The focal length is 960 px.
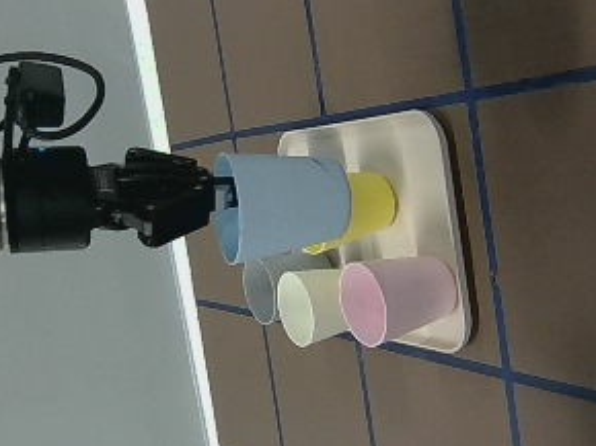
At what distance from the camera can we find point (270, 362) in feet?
4.119

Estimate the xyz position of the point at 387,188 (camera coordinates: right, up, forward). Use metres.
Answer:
(0.084, 0.033, 0.923)

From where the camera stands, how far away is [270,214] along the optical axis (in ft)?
2.410

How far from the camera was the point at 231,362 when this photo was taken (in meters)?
1.382

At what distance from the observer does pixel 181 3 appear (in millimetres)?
1284

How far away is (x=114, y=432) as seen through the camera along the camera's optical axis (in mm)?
2583

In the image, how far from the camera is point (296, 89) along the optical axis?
1.058 m

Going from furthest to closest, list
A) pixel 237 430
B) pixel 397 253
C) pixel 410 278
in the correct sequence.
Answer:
pixel 237 430 > pixel 397 253 > pixel 410 278

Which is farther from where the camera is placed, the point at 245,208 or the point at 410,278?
the point at 410,278

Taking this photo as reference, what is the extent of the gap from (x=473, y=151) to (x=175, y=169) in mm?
258

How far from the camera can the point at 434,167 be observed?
2.826 feet

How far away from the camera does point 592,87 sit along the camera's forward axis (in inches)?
27.13

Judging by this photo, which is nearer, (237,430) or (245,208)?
(245,208)

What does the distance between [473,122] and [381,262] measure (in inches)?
5.72

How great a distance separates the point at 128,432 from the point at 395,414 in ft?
5.697

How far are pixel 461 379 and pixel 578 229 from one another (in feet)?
0.731

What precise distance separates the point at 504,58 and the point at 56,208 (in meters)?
0.362

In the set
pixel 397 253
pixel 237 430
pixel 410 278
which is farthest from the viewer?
pixel 237 430

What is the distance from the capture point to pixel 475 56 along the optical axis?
2.595 ft

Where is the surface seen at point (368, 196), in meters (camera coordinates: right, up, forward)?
(0.066, 0.025, 0.912)

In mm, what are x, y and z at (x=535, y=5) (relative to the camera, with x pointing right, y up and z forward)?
(172, 159, 721)

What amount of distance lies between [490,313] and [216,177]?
272 mm
